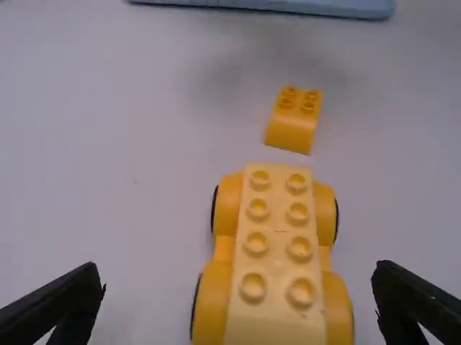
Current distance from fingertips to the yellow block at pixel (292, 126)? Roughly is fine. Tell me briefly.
approx 12 cm
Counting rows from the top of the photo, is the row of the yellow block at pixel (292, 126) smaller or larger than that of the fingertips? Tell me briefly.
The row number is smaller for the yellow block at pixel (292, 126).
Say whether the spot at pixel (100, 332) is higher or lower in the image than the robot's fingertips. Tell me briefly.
The spot at pixel (100, 332) is lower in the image.
